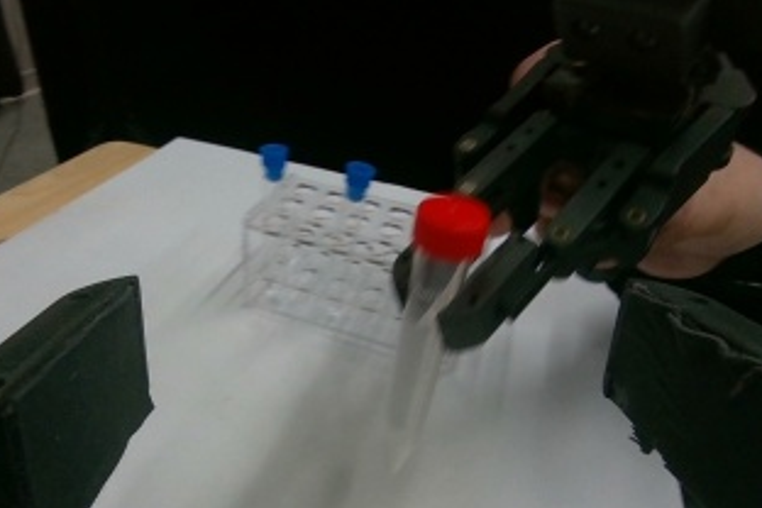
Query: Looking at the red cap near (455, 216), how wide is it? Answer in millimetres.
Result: 20 mm.
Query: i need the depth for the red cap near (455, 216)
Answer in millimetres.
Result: 149 mm.
